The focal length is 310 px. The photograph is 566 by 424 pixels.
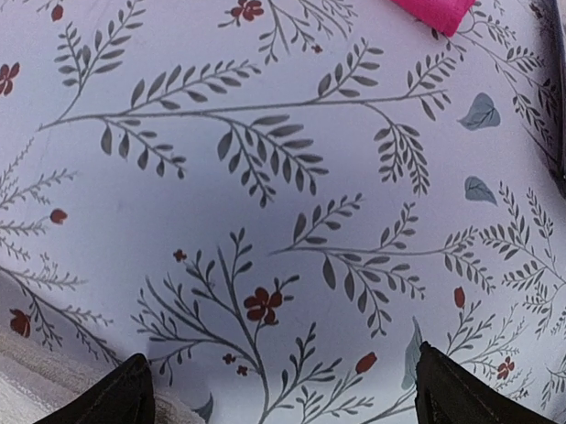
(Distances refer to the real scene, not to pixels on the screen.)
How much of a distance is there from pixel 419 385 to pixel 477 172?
0.09m

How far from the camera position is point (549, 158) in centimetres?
13.5

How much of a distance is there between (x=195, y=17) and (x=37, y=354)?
14.4cm

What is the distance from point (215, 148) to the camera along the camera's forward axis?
10.2 centimetres

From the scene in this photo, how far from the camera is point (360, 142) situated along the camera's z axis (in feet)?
0.37

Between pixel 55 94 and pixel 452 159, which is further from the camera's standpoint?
pixel 452 159

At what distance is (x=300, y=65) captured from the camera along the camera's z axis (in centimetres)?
10.9

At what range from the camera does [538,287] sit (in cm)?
12.9

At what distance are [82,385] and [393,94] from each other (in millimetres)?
167

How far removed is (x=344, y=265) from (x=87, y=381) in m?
0.11

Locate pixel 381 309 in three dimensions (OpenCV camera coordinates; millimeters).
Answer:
(37, 37, 111)

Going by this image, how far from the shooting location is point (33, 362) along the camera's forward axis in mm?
84

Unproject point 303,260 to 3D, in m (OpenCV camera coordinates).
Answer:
(0.007, 0.017, 0.106)

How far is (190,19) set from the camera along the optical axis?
10.2 centimetres

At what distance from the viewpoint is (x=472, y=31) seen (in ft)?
0.42

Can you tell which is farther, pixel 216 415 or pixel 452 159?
pixel 452 159

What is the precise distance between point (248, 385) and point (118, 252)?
0.07 meters

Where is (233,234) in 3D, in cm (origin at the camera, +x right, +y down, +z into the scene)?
(-1.6, 0.8, 10.2)

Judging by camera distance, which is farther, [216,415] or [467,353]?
[467,353]

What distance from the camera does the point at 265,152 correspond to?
0.345 ft

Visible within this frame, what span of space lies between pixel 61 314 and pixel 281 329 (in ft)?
0.27
